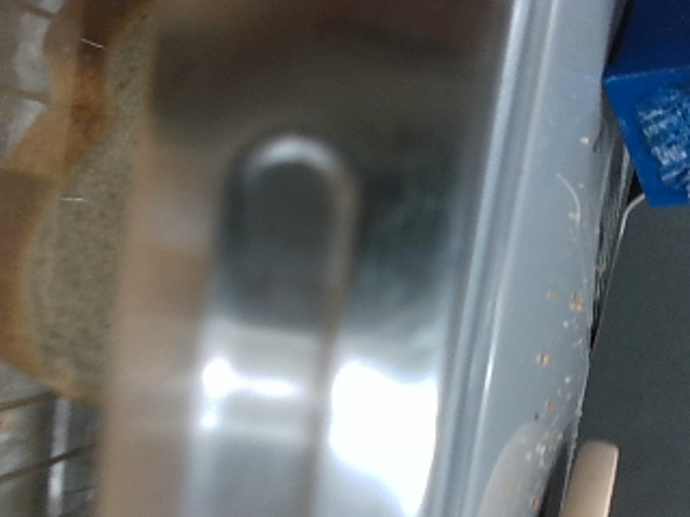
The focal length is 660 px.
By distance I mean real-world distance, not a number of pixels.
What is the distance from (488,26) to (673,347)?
339mm

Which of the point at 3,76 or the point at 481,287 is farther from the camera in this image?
the point at 3,76

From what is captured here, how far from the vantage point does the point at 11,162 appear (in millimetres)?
140

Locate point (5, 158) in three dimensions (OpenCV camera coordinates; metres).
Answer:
(-0.074, -0.021, 0.140)

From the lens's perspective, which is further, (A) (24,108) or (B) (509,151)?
(A) (24,108)

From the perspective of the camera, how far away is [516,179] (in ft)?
0.286

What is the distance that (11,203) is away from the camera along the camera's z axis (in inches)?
5.45

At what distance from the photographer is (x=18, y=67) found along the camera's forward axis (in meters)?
0.142

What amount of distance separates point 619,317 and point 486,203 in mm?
332

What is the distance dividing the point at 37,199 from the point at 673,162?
0.138 metres

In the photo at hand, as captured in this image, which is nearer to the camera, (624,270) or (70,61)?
(70,61)

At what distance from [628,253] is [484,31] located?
0.335 meters

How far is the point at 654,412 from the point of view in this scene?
14.76 inches

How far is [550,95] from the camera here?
0.095 meters

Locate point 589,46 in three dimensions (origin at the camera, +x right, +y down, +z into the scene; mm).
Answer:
(41, -36, 116)

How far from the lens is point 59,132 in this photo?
14.6cm

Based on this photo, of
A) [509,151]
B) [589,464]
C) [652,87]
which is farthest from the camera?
[589,464]

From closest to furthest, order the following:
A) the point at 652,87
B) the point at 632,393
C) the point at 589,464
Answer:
the point at 652,87
the point at 589,464
the point at 632,393

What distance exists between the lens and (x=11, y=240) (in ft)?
0.452

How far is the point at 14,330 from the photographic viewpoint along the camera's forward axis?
5.59 inches

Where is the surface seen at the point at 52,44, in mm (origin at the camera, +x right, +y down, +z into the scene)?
(-66, -46, 145)

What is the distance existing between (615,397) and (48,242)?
33.7 cm

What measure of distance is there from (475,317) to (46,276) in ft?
0.322
